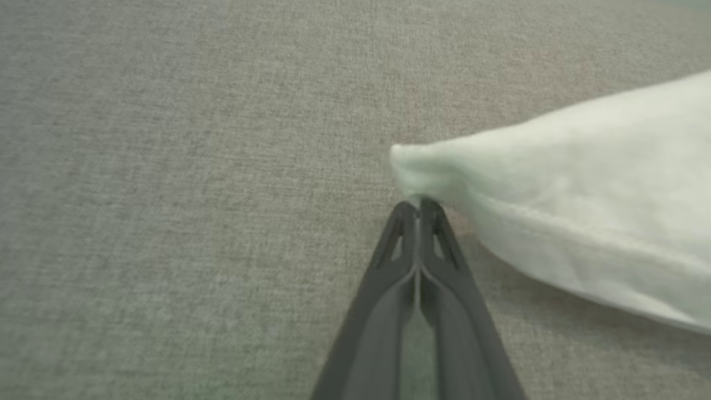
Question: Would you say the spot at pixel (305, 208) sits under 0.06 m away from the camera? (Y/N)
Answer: N

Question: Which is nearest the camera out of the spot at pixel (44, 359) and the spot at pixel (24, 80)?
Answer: The spot at pixel (44, 359), it seems.

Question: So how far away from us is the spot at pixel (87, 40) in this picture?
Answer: 0.154 m or so.

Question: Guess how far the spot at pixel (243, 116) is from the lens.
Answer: Around 0.134 m.

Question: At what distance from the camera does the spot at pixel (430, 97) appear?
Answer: That's 0.147 m.

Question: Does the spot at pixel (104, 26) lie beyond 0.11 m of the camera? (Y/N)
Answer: Y

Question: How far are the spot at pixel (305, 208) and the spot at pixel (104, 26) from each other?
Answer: About 0.122 m apart.

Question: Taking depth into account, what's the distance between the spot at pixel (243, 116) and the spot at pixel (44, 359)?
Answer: 0.084 m

